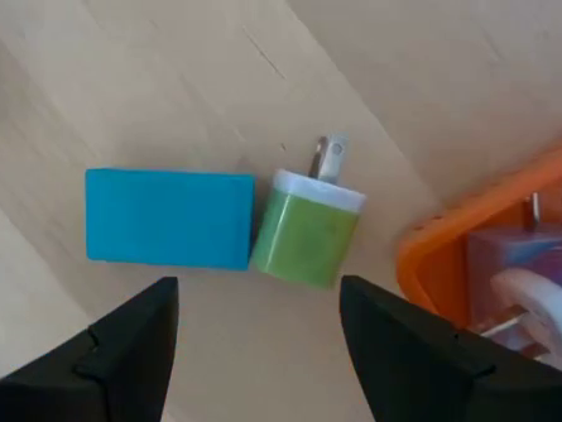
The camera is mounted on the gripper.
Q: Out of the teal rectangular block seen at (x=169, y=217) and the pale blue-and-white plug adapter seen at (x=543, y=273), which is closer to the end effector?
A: teal rectangular block
